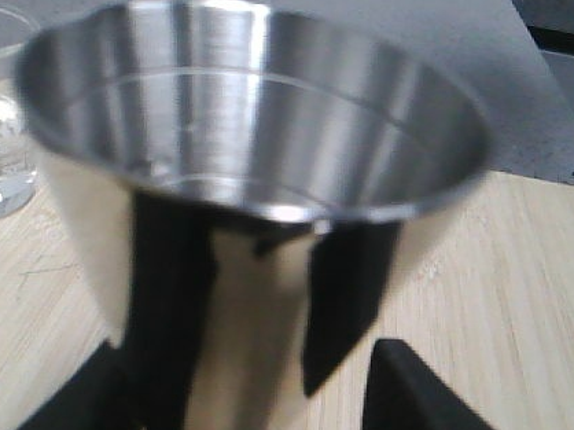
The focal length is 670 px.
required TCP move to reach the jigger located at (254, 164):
0 centimeters to the left, then 4 centimeters up, then 0 centimeters back.
